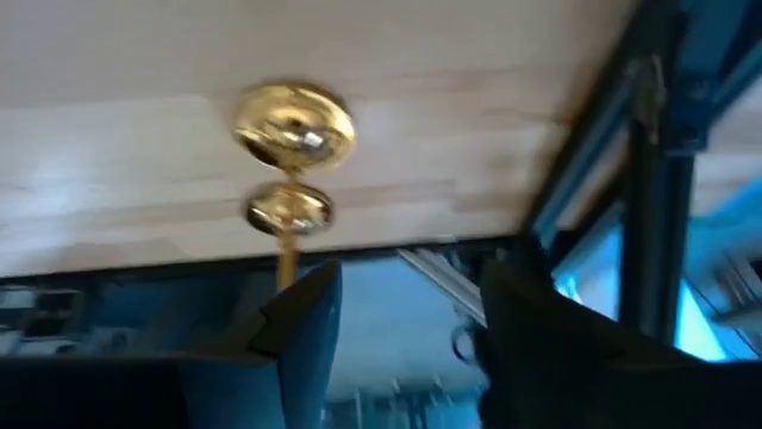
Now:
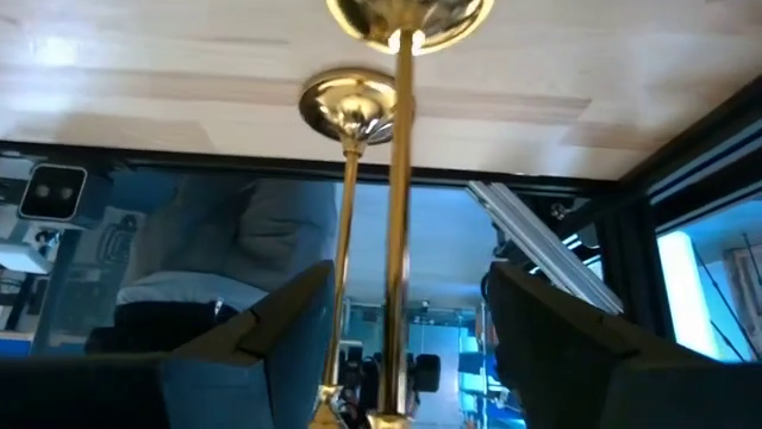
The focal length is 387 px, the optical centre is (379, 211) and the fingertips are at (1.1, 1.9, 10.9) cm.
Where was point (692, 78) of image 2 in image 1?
[516, 156]
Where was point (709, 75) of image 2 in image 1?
[527, 153]
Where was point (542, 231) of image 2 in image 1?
[462, 284]
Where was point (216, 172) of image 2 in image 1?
[189, 275]
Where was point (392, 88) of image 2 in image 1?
[308, 194]
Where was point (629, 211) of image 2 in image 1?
[527, 259]
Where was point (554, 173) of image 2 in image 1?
[456, 234]
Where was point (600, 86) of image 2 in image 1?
[455, 169]
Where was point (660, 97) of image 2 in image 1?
[504, 170]
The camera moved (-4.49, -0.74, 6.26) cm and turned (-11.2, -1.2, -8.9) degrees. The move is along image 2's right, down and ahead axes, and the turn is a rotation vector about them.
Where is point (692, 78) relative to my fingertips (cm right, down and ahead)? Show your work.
Same point in image 1: (516, 156)
Lens distortion: small
With the camera's turn undone = (516, 156) rotated by (11.2, 1.2, 8.9) degrees = (545, 99)
Shift in x = 545 - 692 = -147 px
Pixels from centre = 545 - 379 = 166 px
Depth = (focal length × move right - pixels from centre × move ahead) / shift = (387 × (-4.49) - 166 × 6.26) / (-147) = (-1737.63 - 1039.16) / (-147) = -2776.79 / (-147) = 18.9 cm
Right of the camera ≈ 15.5 cm
Down from the camera ≈ -6.6 cm
From the fingertips = (right, down, depth) - fingertips = (15.5, -6.6, 18.9) - (1.1, 1.9, 10.9) = (14.4, -8.5, 8.0) cm
Between the fingers? no
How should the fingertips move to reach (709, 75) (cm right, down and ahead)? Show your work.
Same point in image 1: (527, 153)
Lens distortion: small
With the camera's turn undone = (527, 153) rotated by (11.2, 1.2, 8.9) degrees = (557, 98)
Shift in x = 557 - 709 = -152 px
Pixels from centre = 557 - 379 = 178 px
Depth = (focal length × move right - pixels from centre × move ahead) / shift = (387 × (-4.49) - 178 × 6.26) / (-152) = (-1737.63 - 1114.28) / (-152) = -2851.91 / (-152) = 18.8 cm
Right of the camera ≈ 16.2 cm
Down from the camera ≈ -6.7 cm
From the fingertips = (right, down, depth) - fingertips = (16.2, -6.7, 18.8) - (1.1, 1.9, 10.9) = (15.1, -8.6, 7.9) cm
Between the fingers? no
